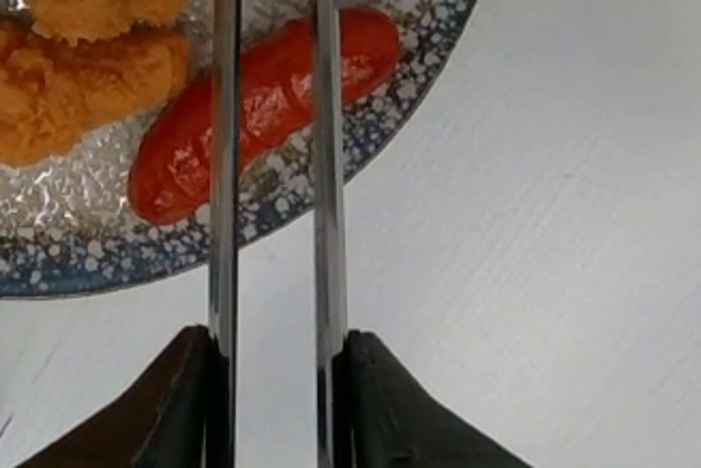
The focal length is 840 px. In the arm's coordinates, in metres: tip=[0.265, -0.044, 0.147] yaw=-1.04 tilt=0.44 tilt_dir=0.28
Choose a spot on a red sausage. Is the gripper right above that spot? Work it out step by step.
Red sausage: at (170, 177)
Spot straight below the gripper: (246, 157)
Gap right in the picture ≈ -0.023 m
Gap up in the picture ≈ -0.005 m
Picture right, in the arm's axes = (cos(yaw), sin(yaw)) = (cos(-1.04), sin(-1.04)) = (0.506, -0.862)
Picture up, in the arm's axes = (-sin(yaw), cos(yaw)) = (0.862, 0.506)
Move = gap right * picture right + gap up * picture up = -0.023 * (0.506, -0.862) + (-0.005) * (0.862, 0.506) = (-0.016, 0.017) m
Goal = tip + move = (0.265, -0.044) + (-0.016, 0.017) = (0.249, -0.027) m
Length of the move = sqrt((-0.016)^2 + 0.017^2) = 0.023 m
Lined up (within 0.02 m)? 0.023 >= 0.02, so no
